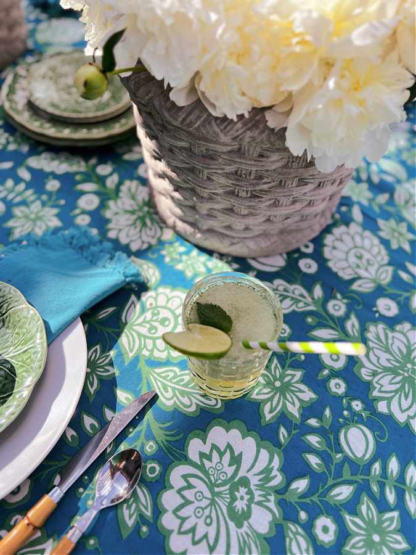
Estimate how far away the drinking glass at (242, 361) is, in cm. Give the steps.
Edge pixels: (232, 272), (232, 398)
Physical span ~ 15.8 cm
Span in the image = 398 - 272 = 126 px
Focal length ~ 400 px
Distance = focal length * physical span / span in the image = 400 * 15.8 / 126 = 50.2 cm
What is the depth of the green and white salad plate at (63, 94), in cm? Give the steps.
Edge pixels: (28, 92), (128, 93)
Physical span ~ 19.8 cm
Span in the image = sqrt((128 - 28)**2 + (93 - 92)**2) = 100 px
Distance = focal length * physical span / span in the image = 400 * 19.8 / 100 = 79.2 cm
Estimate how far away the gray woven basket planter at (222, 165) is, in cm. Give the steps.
Edge pixels: (131, 99), (352, 169)
Physical span ~ 29.8 cm
Span in the image = sqrt((352 - 131)**2 + (169 - 99)**2) = 232 px
Distance = focal length * physical span / span in the image = 400 * 29.8 / 232 = 51.4 cm
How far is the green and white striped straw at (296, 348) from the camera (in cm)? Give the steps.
Edge pixels: (244, 347), (366, 349)
Physical span ~ 12.0 cm
Span in the image = sqrt((366 - 244)**2 + (349 - 347)**2) = 122 px
Distance = focal length * physical span / span in the image = 400 * 12.0 / 122 = 39.3 cm
